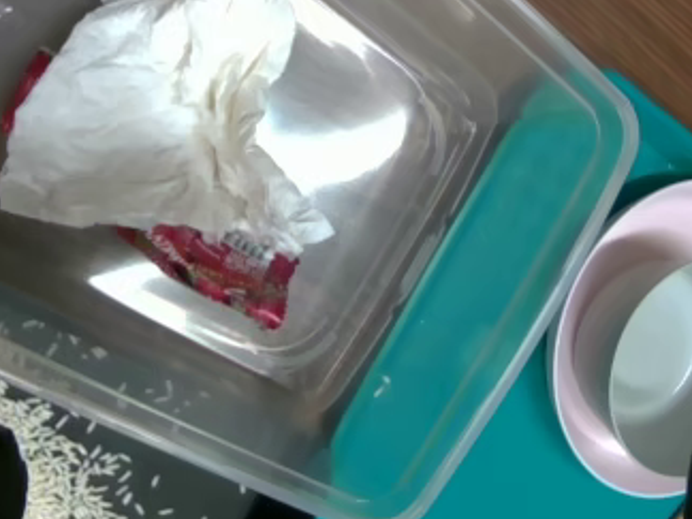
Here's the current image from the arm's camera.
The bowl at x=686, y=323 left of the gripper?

No.

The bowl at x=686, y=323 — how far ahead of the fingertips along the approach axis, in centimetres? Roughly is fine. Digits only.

27

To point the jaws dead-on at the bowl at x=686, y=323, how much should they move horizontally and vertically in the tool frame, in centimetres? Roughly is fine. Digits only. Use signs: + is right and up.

(19, -16)

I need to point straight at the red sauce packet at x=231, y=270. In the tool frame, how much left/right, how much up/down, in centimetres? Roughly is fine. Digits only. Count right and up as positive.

(-5, -7)

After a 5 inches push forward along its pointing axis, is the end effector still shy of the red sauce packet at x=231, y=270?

Yes.

